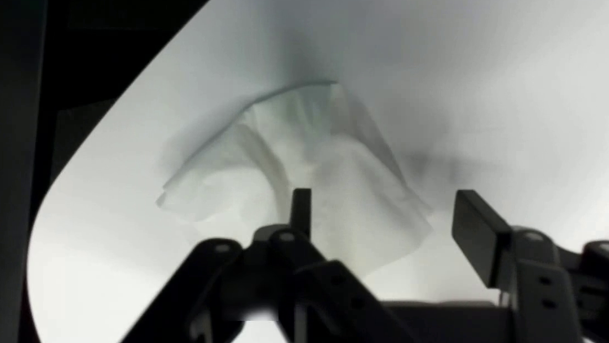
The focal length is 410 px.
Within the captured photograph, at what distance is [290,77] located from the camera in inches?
7.56

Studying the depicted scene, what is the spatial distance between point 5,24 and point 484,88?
0.775ft

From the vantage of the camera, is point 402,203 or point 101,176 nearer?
point 402,203

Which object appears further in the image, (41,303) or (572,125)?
(41,303)

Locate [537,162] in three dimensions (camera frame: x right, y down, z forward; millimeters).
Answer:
(105, -4, 182)

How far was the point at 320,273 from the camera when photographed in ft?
0.320

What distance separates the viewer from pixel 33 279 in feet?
0.874

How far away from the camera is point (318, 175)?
205 millimetres

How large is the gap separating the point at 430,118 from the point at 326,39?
2.34 inches

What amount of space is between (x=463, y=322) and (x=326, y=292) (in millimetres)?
31

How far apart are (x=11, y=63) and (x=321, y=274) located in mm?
212

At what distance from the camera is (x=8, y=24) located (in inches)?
8.11

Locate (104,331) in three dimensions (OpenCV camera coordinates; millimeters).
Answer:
(-132, 105, 269)

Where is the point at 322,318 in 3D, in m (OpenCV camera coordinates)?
(0.004, 0.032, 0.088)

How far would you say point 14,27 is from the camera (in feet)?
0.676

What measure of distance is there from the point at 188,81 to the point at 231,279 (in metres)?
0.126

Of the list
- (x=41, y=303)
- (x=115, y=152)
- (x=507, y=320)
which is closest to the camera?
(x=507, y=320)

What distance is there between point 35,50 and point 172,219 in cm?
11.2

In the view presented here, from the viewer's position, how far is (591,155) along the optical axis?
177 millimetres

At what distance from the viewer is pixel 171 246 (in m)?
0.237

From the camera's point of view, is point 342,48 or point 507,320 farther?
point 342,48

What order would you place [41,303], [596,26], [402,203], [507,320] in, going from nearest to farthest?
[507,320]
[596,26]
[402,203]
[41,303]

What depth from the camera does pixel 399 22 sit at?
6.88 inches
